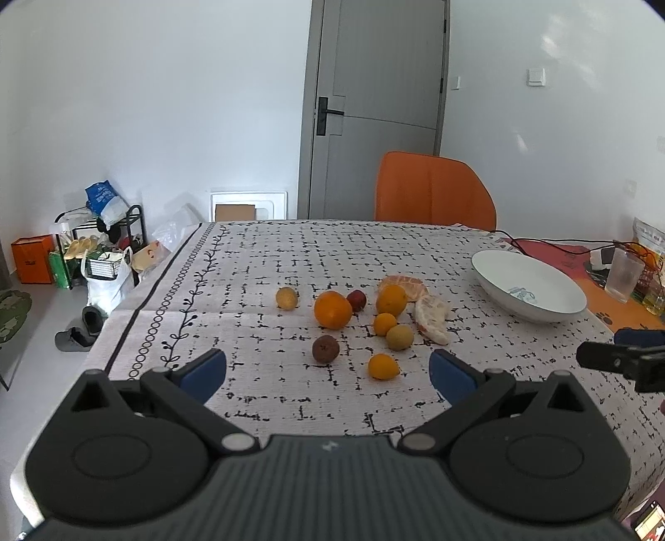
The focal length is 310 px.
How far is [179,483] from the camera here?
0.043 meters

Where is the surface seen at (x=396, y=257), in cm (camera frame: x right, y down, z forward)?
(11.1, -3.3, 50.7)

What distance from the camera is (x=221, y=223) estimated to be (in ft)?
2.049

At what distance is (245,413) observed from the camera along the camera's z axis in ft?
0.721

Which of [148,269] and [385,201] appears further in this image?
[148,269]

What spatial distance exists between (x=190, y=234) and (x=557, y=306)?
67.4 cm

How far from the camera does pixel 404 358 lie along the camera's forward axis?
0.294m

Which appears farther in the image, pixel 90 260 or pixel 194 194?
pixel 194 194

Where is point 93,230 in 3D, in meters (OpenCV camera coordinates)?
(-1.518, -0.306, 1.547)

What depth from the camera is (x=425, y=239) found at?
0.601 meters

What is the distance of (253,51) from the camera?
4.528ft

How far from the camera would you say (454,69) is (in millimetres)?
1491

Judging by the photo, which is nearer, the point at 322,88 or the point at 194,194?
the point at 322,88

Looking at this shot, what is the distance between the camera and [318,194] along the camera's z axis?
6.066 ft

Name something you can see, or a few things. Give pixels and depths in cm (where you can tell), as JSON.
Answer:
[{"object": "glass", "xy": [624, 274]}, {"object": "dark red plum", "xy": [325, 348], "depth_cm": 27.7}, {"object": "orange chair", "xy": [432, 187], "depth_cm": 97.9}, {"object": "rack", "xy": [142, 220], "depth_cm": 169.9}, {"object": "patterned tablecloth", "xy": [249, 266], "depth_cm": 44.6}, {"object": "empty white bowl", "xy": [528, 285], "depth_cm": 45.0}]

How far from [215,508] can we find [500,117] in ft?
5.413

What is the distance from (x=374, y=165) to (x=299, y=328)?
1.696 metres

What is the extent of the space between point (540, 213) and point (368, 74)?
124.9 cm
